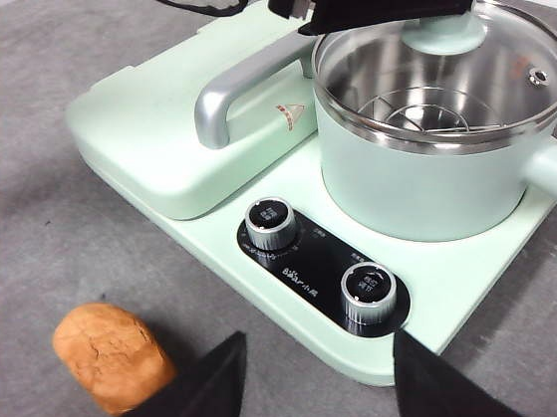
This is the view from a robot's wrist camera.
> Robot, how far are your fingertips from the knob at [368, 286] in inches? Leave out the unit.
5.8
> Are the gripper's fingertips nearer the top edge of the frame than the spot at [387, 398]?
yes
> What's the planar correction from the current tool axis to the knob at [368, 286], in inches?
right by 1.2, down by 2.0
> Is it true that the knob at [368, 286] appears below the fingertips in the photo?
no
